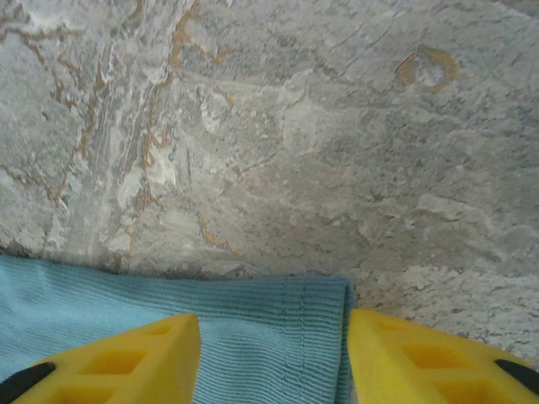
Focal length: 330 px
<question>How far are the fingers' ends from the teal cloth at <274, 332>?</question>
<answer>Approximately 0.8 cm.</answer>
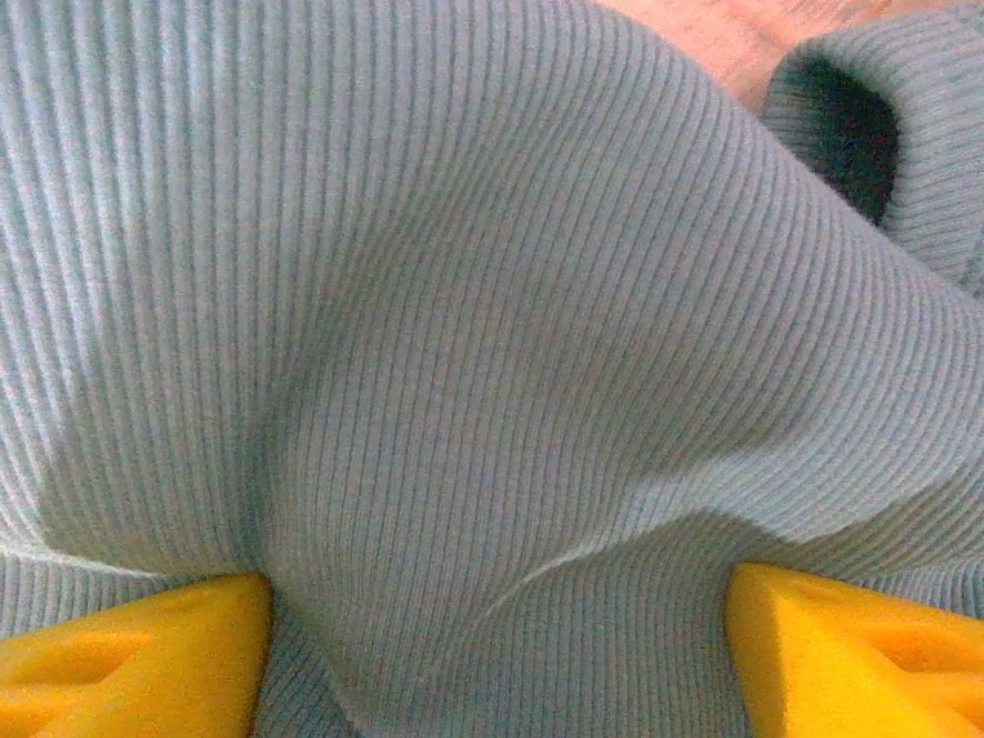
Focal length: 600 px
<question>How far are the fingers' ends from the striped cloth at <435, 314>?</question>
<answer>Approximately 4.8 cm.</answer>
